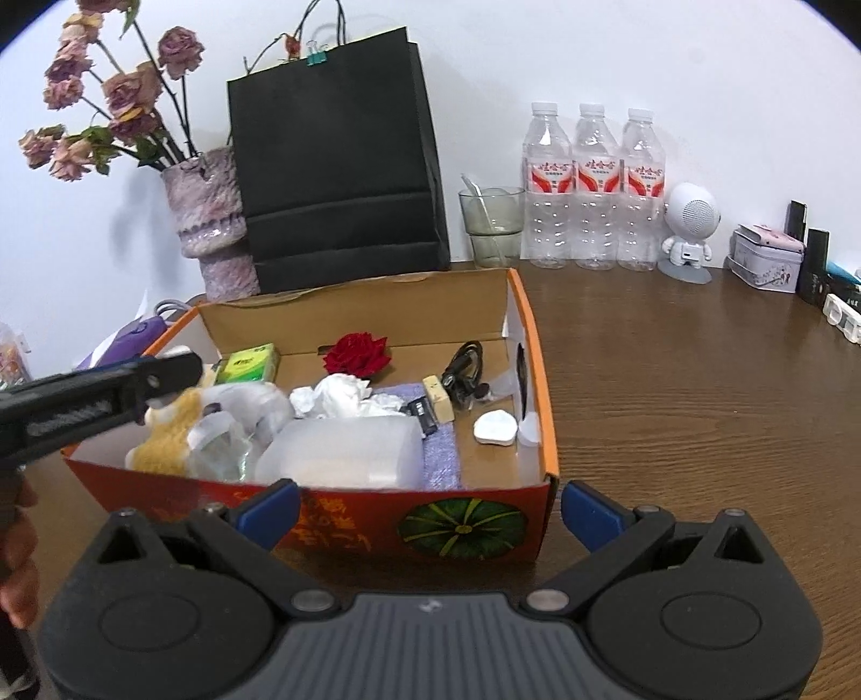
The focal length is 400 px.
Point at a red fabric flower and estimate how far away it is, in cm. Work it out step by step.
Pixel: (360, 356)
Endpoints: (330, 350), (390, 359)
Apparent size = sqrt((390 - 330)^2 + (359 - 350)^2) = 61 px
Physical size ≈ 5.2 cm
Depth = focal length * physical size / apparent size = 400 * 5.2 / 61 = 34.1 cm
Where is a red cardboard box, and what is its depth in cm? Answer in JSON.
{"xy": [425, 314], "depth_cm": 35.5}
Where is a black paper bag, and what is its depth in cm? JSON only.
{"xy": [333, 142], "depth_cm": 39.3}
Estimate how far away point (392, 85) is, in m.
0.34
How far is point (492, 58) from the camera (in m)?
0.39
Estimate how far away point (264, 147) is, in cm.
40.0
